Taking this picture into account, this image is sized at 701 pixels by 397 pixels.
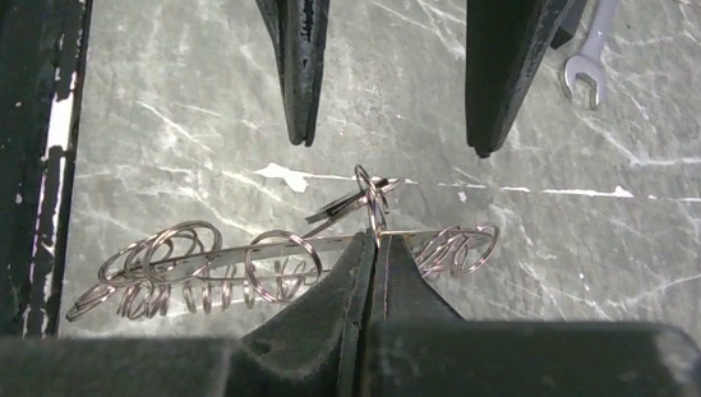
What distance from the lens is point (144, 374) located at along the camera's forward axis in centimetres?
3.4

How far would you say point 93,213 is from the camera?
1.076 ft

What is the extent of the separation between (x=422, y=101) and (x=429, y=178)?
60mm

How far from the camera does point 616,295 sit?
44.0 centimetres

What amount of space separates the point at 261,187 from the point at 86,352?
0.330 m

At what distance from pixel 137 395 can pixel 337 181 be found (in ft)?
1.142

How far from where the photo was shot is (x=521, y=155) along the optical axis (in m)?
0.438

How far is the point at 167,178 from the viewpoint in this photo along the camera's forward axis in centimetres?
34.5

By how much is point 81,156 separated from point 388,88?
207 mm

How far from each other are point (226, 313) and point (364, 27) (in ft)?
0.743

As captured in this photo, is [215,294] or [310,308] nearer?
[310,308]

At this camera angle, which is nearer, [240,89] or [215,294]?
[215,294]

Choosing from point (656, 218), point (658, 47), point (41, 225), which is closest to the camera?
point (41, 225)

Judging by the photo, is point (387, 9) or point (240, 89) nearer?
point (240, 89)

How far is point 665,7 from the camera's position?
543 millimetres

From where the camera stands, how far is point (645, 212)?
18.56 inches

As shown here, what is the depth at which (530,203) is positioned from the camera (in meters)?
0.430

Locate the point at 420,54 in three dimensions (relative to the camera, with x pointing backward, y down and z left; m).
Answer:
(-0.425, -0.113, -0.055)

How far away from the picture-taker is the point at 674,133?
506 millimetres

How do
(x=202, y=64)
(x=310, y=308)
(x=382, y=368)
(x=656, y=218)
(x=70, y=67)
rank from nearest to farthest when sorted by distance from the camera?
1. (x=382, y=368)
2. (x=310, y=308)
3. (x=70, y=67)
4. (x=202, y=64)
5. (x=656, y=218)

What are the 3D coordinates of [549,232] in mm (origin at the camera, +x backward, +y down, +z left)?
(-430, 28, -159)

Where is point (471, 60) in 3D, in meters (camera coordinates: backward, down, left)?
(-0.160, -0.041, -0.036)

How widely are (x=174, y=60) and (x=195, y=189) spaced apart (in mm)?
85
